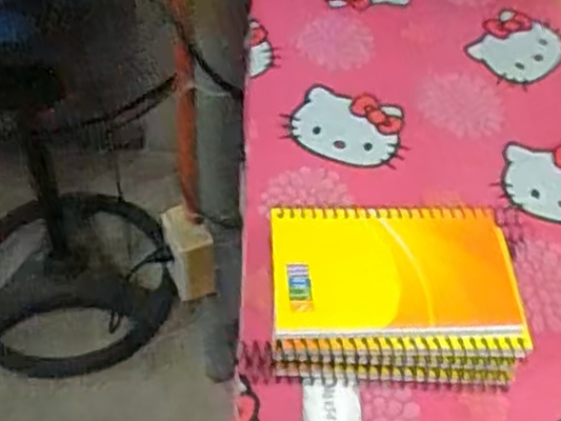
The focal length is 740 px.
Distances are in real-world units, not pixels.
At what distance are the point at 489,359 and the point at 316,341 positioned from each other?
0.093 metres

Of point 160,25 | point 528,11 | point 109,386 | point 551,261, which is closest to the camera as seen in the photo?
point 551,261

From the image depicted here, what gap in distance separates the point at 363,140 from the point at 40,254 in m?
1.107

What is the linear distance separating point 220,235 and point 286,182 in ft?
1.567

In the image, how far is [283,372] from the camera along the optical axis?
407 millimetres

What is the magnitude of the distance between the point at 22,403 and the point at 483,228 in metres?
1.155

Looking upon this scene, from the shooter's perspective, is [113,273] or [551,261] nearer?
[551,261]

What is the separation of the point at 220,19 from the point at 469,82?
0.315 meters

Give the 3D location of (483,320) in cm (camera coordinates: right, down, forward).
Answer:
(10.7, 5.8, 39.3)

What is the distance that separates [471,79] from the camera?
57.8 centimetres

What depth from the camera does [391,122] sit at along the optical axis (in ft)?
1.787

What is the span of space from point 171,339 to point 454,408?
987 mm

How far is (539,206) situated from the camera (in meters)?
0.498

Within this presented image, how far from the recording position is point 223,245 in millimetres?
991

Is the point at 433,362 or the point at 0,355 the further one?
the point at 0,355

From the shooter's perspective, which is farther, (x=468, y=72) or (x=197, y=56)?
(x=197, y=56)

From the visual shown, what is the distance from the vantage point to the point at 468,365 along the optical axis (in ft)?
1.307

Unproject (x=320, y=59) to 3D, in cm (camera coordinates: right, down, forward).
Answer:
(3.1, -11.9, 58.2)

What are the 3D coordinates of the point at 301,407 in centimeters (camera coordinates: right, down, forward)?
(1.1, 10.7, 40.3)

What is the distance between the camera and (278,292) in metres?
0.402

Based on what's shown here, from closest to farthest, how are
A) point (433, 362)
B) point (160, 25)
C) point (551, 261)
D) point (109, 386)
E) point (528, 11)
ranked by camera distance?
point (433, 362), point (551, 261), point (528, 11), point (160, 25), point (109, 386)

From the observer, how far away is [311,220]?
43.0 cm

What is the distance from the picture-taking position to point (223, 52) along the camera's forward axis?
85.2 cm
